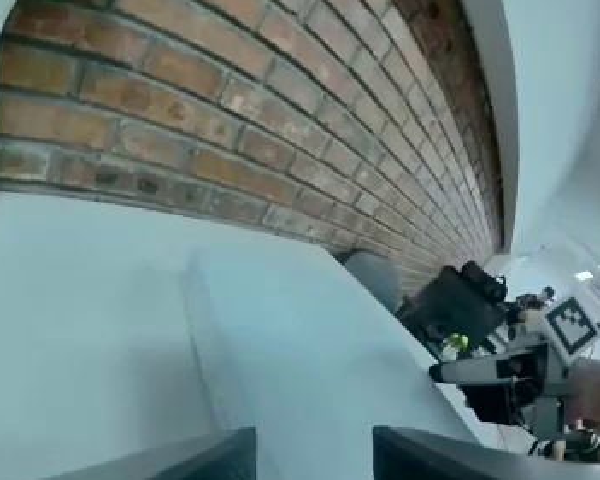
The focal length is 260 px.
| camera-to-point at (322, 156) distance | 56 cm |
| the point at (508, 216) camera distance | 163 cm |
| distant one of the point at (122, 250), the point at (523, 374) | The point at (122, 250) |
